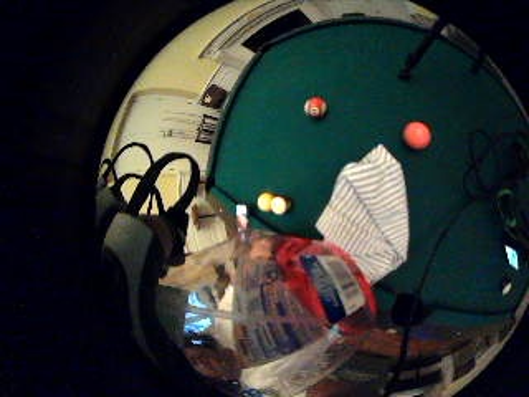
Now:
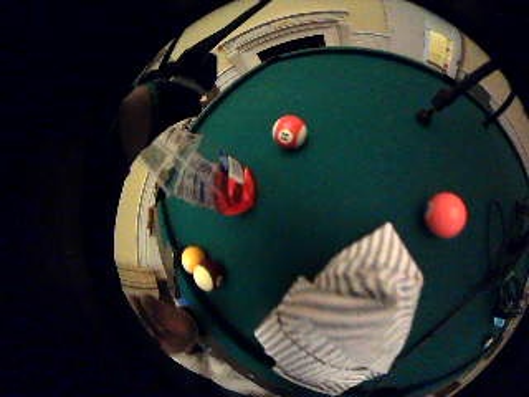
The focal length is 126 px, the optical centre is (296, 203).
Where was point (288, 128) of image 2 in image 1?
[314, 107]
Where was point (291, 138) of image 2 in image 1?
[318, 111]
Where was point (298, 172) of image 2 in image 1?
[328, 131]
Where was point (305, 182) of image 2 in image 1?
[333, 136]
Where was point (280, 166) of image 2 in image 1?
[315, 130]
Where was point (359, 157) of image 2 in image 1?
[361, 113]
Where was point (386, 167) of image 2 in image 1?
[378, 115]
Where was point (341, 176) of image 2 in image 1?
[353, 126]
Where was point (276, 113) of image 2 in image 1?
[298, 96]
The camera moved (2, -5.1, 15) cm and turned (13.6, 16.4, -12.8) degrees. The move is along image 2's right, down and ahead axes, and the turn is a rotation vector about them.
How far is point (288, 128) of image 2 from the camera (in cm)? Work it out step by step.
Match in image 1: (314, 107)
Lens distortion: too large to triangulate
Depth by eye ≈ 17.4 cm
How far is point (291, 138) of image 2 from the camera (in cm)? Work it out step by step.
Match in image 1: (318, 111)
Lens distortion: too large to triangulate
Depth by eye ≈ 17.8 cm
